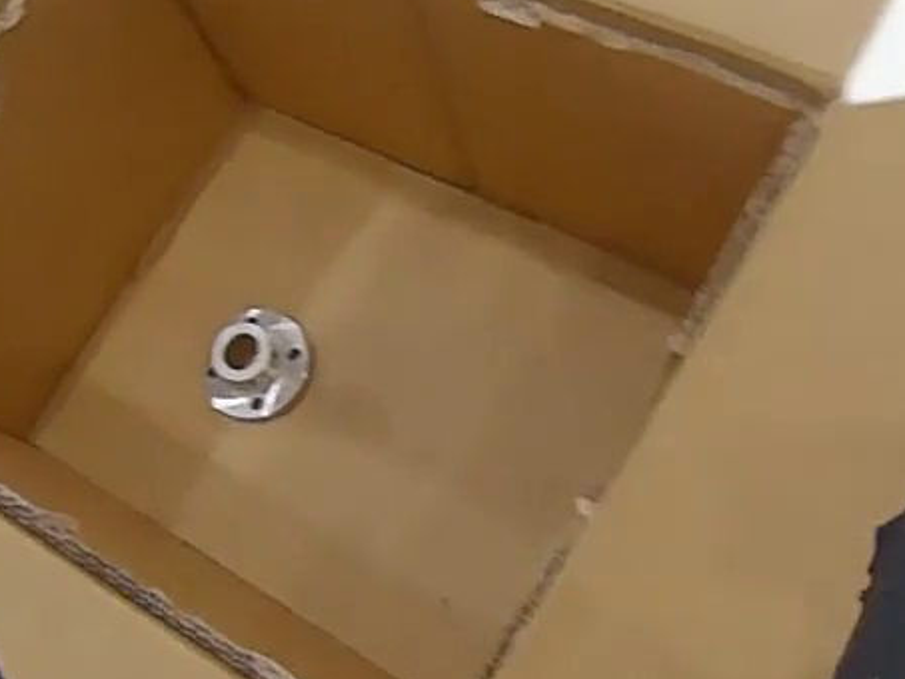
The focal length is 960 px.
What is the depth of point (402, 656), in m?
0.42
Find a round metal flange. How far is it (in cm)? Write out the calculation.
Position in the image: (256, 360)
Endpoints: (259, 308), (259, 420)
Apparent size = 420 - 308 = 112 px
Physical size ≈ 5.3 cm
Distance from the camera = focal length · physical size / apparent size = 960 · 5.3 / 112 = 45.4 cm
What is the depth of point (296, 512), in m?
0.45
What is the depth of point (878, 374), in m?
0.22
